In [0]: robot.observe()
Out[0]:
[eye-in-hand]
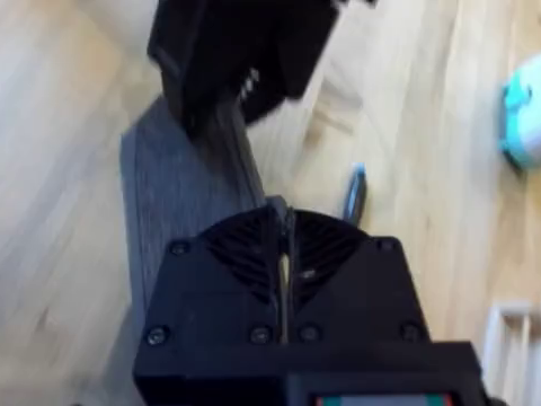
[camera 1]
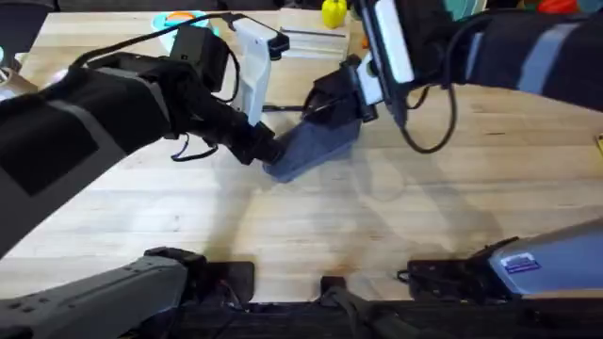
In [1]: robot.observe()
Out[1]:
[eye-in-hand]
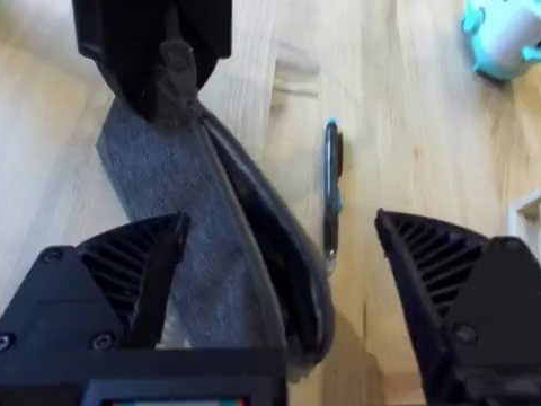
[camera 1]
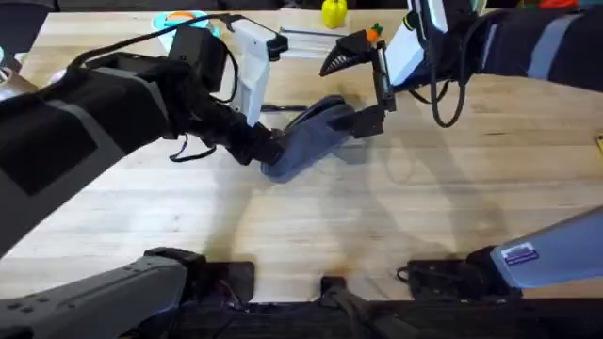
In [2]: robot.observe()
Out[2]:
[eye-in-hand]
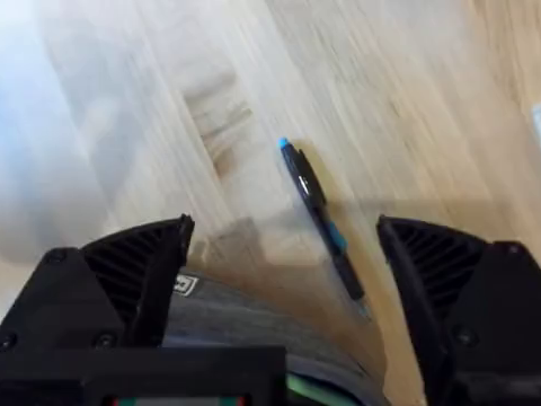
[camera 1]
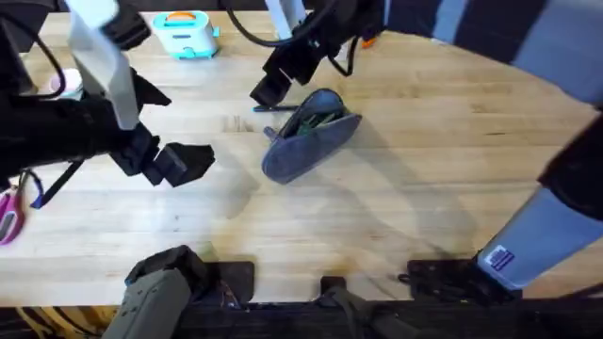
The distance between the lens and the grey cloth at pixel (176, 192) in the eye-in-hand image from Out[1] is 25.6 cm.
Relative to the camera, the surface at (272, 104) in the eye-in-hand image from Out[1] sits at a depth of 39.0 cm.
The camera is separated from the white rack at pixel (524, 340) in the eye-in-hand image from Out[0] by 36.8 cm.
